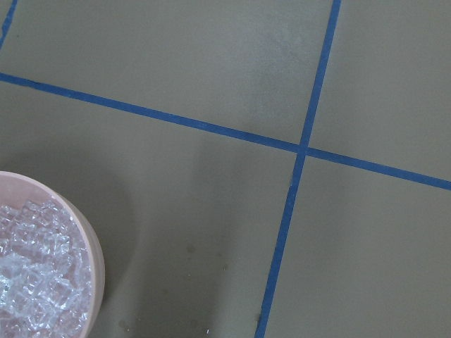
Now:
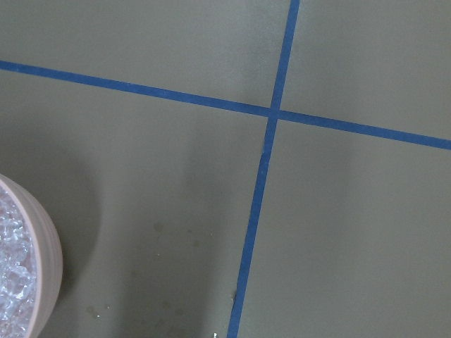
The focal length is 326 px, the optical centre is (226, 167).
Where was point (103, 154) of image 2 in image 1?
[143, 178]
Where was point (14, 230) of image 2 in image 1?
[62, 245]
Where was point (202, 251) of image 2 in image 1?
[230, 274]
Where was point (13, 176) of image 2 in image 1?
[59, 193]
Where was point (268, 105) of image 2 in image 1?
[297, 142]
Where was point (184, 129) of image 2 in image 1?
[220, 159]
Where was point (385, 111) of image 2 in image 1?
[404, 154]
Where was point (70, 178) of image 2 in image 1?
[111, 198]
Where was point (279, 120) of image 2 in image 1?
[307, 156]
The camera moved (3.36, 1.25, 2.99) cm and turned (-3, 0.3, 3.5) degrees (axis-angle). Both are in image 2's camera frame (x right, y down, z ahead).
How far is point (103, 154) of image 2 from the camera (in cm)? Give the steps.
In image 1: (143, 178)
Lens distortion: small
Without the rotation = (143, 178) rotated by (3, -0.3, -3.5) degrees = (142, 166)
Parallax in x = 142 - 103 = 39 px
Pixels from centre = 142 - 226 = -84 px
Depth = (focal length * move right - pixels from centre * move ahead) / parallax = (326 * 3.36 - (-84) * 2.99) / 39 = (1095.36 - (-251.16)) / 39 = 1346.52 / 39 = 34.5 cm
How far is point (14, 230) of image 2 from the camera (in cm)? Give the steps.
In image 1: (62, 245)
Lens distortion: small
Without the rotation = (62, 245) rotated by (3, -0.3, -3.5) degrees = (66, 237)
Parallax in x = 66 - 14 = 52 px
Pixels from centre = 66 - 226 = -160 px
Depth = (focal length * move right - pixels from centre * move ahead) / parallax = (326 * 3.36 - (-160) * 2.99) / 52 = (1095.36 - (-478.4)) / 52 = 1573.76 / 52 = 30.3 cm
